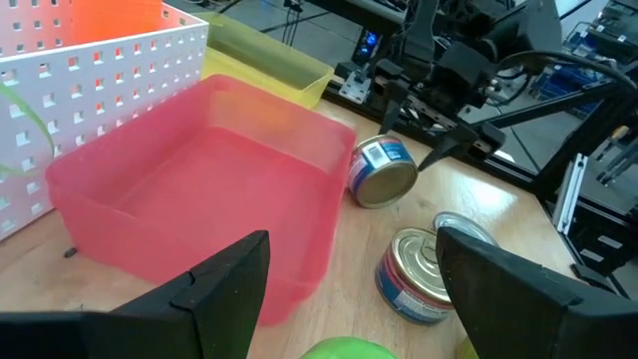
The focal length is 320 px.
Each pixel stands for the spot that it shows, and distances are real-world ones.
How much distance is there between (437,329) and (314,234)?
5.59 inches

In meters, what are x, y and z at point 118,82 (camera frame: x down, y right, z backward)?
(-0.081, -0.162, -0.255)

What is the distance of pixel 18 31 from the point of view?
29.6 cm

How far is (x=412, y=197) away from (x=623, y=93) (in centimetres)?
38.7

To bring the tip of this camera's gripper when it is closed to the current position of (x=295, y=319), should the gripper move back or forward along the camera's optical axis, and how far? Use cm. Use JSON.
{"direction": "forward", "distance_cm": 14.1}

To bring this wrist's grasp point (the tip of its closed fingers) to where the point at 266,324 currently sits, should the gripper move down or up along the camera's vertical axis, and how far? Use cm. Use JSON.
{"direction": "down", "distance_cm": 8.6}

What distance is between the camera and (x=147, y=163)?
31.6 centimetres

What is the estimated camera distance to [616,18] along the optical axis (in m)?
3.757

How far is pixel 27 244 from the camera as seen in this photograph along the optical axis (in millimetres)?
224

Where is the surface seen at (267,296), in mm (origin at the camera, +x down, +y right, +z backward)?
(75, -36, -214)

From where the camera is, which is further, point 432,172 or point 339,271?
point 432,172

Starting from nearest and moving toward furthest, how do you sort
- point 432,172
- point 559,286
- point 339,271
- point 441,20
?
point 559,286, point 339,271, point 441,20, point 432,172

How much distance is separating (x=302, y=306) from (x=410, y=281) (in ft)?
0.298

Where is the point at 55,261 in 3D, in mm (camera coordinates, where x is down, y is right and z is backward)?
(54, -185, -221)

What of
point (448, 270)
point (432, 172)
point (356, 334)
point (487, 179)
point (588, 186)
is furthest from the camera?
point (588, 186)

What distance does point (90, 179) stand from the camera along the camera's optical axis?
24.2 centimetres

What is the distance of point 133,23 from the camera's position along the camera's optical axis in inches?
13.53

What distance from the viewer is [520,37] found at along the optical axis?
1.132 ft

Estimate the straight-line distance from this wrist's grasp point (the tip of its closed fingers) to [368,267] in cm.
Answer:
22.4

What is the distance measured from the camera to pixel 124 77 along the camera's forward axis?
0.258 metres

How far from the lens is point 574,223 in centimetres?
62.4

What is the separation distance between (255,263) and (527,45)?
1.281 feet

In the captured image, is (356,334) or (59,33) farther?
(59,33)

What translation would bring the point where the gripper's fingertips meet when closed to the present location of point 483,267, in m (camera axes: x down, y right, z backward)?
(0.002, 0.030, 0.031)

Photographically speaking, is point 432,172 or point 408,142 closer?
point 432,172

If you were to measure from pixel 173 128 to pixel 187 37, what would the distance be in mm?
95

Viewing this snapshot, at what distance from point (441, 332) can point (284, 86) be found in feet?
1.147
